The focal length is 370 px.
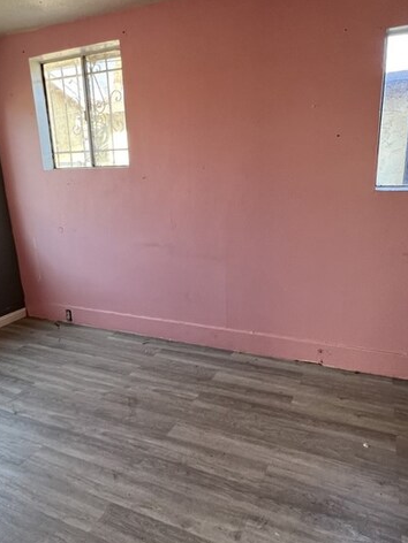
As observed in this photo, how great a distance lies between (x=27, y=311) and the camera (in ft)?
12.8

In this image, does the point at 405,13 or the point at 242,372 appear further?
the point at 242,372

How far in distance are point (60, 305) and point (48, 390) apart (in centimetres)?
132

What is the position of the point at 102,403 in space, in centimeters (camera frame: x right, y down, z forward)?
(-65, 84, 237)

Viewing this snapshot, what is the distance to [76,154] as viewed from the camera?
3327 millimetres

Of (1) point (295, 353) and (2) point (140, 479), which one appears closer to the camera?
(2) point (140, 479)

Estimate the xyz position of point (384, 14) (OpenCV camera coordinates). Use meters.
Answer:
(1.02, -1.47, 2.14)

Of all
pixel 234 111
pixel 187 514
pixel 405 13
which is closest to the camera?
pixel 187 514

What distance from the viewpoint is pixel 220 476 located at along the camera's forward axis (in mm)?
1789

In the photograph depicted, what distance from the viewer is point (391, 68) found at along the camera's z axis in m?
2.28

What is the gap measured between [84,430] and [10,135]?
2.75 meters

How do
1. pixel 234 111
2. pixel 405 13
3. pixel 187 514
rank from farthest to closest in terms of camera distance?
pixel 234 111
pixel 405 13
pixel 187 514

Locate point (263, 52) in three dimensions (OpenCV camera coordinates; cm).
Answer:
(38, -143, 243)

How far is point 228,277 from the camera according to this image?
2924mm

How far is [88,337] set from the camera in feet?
11.0

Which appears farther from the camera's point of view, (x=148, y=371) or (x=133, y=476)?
(x=148, y=371)

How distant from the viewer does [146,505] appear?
1.64 m

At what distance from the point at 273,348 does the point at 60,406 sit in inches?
61.5

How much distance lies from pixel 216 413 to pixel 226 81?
2.19 m

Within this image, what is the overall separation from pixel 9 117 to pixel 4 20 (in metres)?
0.78

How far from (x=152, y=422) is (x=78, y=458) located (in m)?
0.44

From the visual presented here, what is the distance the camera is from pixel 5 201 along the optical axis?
3613 mm

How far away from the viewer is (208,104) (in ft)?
8.70
